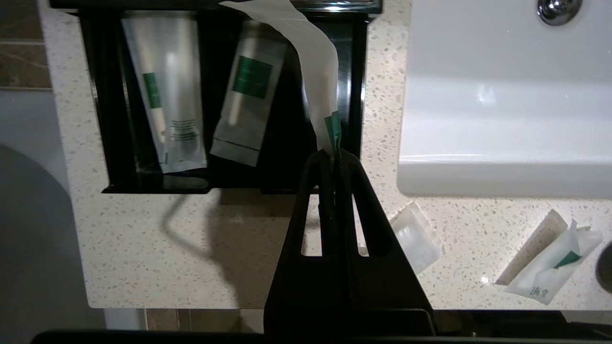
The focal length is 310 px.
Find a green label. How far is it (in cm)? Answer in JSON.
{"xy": [254, 72], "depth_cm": 25.0}
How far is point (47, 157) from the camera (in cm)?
52.0
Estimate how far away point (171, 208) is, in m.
0.301
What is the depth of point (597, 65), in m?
0.426
